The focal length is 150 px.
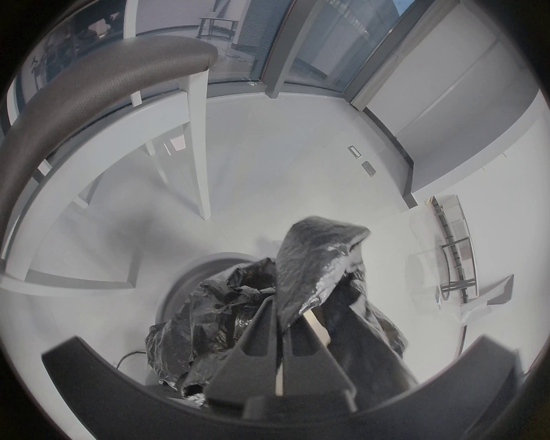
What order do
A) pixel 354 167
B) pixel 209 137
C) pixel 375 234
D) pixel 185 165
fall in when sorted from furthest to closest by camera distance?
pixel 354 167 > pixel 375 234 > pixel 209 137 > pixel 185 165

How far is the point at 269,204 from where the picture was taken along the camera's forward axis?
56.8 centimetres

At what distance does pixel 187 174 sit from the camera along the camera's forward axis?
0.492m

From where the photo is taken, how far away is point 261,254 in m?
0.496

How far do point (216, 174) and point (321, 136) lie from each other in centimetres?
76.9

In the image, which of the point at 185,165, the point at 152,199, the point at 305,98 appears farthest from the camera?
the point at 305,98

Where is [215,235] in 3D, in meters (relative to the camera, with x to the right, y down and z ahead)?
(-0.190, 0.049, 0.456)

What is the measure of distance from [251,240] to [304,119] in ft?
3.094

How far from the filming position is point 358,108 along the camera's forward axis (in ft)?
5.199

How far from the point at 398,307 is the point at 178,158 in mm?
1357

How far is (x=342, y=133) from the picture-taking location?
105.8 centimetres

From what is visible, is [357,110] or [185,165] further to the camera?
[357,110]

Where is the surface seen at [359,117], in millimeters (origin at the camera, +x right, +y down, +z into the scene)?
(1098, -1341, 1512)

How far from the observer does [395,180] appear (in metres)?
1.165

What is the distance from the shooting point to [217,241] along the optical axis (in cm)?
45.2

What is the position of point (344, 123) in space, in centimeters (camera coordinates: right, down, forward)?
(67.3, -93.9, 118.7)

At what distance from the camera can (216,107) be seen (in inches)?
26.51

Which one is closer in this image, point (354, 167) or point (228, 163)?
point (228, 163)

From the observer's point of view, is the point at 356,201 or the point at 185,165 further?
the point at 356,201

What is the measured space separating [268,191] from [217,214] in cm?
22.2

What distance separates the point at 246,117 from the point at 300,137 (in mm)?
333

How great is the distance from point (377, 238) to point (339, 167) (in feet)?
1.571

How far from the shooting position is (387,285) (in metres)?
0.657
